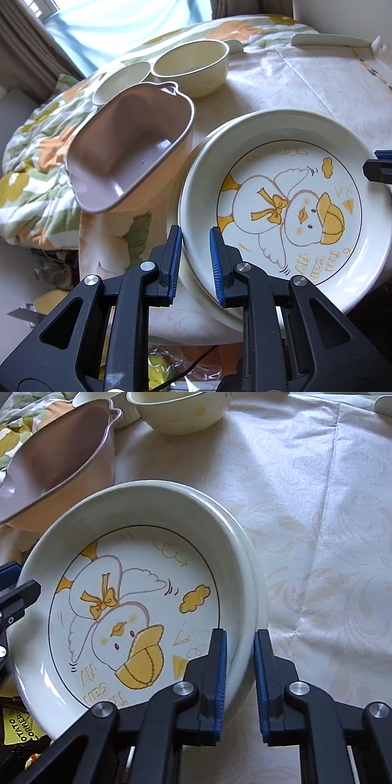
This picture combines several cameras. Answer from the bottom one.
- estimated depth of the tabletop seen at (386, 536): 160 millimetres
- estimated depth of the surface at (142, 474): 239 millimetres
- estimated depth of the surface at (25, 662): 156 millimetres
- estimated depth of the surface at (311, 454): 202 millimetres
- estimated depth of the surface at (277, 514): 188 millimetres
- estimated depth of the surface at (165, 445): 248 millimetres
